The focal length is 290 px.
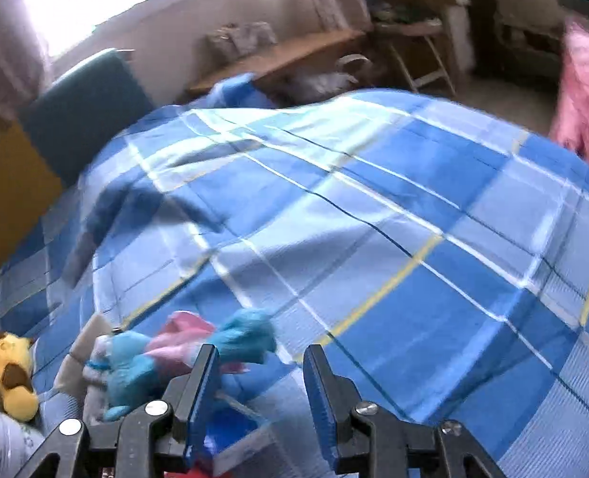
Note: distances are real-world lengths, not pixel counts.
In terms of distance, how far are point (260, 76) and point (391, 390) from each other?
30.40 inches

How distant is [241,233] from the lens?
0.322 metres

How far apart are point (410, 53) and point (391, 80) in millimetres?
263

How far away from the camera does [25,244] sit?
55.3cm

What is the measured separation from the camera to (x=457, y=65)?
1323 millimetres

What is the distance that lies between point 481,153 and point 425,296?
216mm

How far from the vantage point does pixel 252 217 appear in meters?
0.336

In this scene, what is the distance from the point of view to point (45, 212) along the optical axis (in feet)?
2.034

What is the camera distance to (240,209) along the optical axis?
0.353 meters

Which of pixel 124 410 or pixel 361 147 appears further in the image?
pixel 361 147

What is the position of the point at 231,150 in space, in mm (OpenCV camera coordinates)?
(-97, -142, 446)

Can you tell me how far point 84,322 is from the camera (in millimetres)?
313

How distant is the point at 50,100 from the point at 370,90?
87.6 cm

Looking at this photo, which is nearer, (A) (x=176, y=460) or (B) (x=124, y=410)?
(A) (x=176, y=460)

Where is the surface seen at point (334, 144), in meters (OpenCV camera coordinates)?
(0.056, -0.131, 0.388)

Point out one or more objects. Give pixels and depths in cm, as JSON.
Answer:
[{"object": "wooden desk", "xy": [282, 56], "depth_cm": 83.1}]

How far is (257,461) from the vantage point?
0.157 meters

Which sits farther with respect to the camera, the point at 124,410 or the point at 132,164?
the point at 132,164
